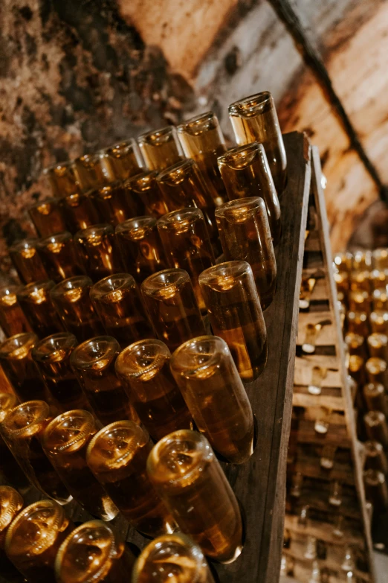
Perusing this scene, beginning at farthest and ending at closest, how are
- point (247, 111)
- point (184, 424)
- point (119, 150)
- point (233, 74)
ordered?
point (233, 74) > point (119, 150) > point (247, 111) > point (184, 424)

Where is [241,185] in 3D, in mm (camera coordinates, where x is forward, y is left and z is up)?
(960, -104, 232)

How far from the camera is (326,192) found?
3.46m

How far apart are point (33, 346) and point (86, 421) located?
1.02 ft

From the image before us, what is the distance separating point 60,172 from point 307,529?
1.55m

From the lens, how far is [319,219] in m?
1.36

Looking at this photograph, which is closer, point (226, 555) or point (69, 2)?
point (226, 555)

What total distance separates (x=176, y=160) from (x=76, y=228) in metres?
0.39

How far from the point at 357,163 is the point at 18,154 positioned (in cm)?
273

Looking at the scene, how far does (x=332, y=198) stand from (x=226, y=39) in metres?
1.61

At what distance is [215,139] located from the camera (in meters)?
1.12

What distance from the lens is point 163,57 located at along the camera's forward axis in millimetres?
2312

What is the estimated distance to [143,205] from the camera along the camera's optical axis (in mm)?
1185

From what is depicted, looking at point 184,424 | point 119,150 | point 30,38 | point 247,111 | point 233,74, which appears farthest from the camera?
point 233,74

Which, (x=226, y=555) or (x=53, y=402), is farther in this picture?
(x=53, y=402)

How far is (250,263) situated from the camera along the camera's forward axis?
88cm

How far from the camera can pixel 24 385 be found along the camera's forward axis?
1.03 meters

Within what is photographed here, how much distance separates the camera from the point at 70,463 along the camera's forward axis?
28.9 inches

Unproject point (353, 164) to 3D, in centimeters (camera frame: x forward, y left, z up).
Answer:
(353, -129, 103)

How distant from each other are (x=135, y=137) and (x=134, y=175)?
3.65 ft

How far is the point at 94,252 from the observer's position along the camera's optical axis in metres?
1.13

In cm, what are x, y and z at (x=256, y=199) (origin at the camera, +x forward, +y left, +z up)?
(84, -12, 18)

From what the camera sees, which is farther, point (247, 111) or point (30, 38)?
point (30, 38)
